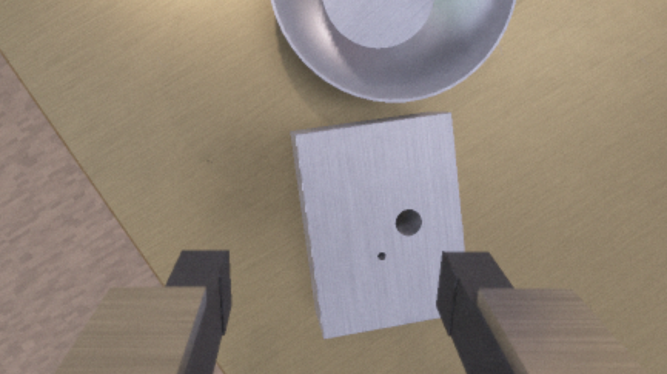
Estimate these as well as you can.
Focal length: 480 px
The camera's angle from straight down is 13 degrees.
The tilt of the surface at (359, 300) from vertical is 90 degrees.
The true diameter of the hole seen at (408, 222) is 1.4 cm.
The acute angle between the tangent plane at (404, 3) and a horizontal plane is 0 degrees.
